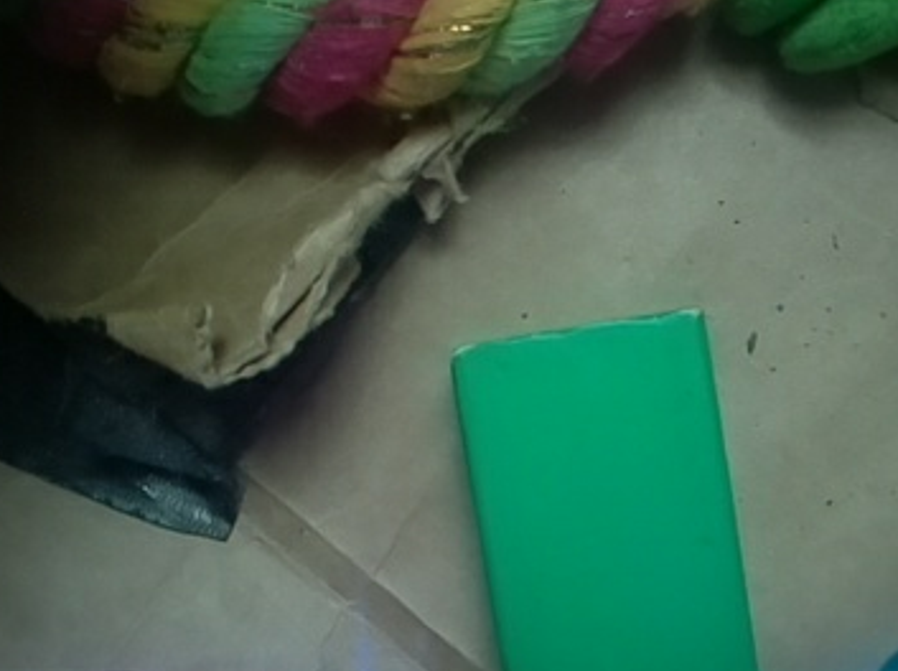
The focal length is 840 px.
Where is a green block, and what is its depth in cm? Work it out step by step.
Position in the image: (591, 423)
Opposite edges: (493, 607), (742, 566)
Size in pixels = sqrt((742 - 493)^2 + (607 - 566)^2) = 252 px
True size: about 3.9 cm
Depth = focal length * true size / size in pixels = 840 * 3.9 / 252 = 13.0 cm
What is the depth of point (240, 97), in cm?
11.8
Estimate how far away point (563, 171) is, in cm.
14.4
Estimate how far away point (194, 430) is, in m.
0.14
